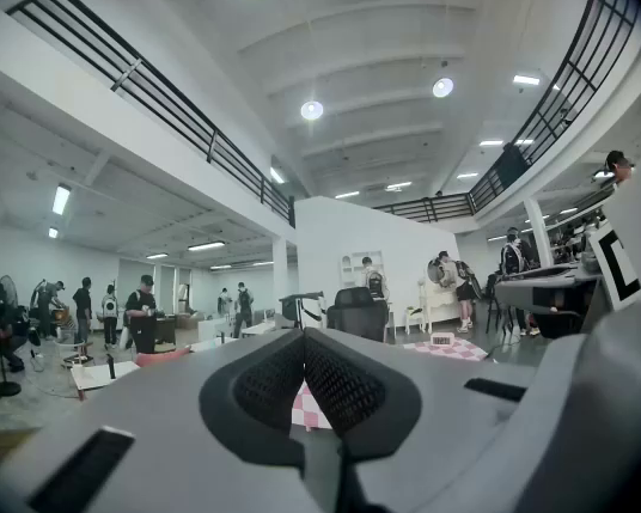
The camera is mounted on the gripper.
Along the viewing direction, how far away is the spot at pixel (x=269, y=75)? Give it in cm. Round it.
Roughly 322 centimeters.
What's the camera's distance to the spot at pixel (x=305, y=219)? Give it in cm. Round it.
Roughly 501 centimeters.
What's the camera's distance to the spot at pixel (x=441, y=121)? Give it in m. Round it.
Roughly 5.01 meters.
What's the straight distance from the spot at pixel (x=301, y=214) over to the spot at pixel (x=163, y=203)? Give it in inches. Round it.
Roughly 138 inches.
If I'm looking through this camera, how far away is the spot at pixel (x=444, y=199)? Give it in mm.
Roughly 5671 millimeters.
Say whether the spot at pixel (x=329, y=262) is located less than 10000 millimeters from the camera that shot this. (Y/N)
Y.
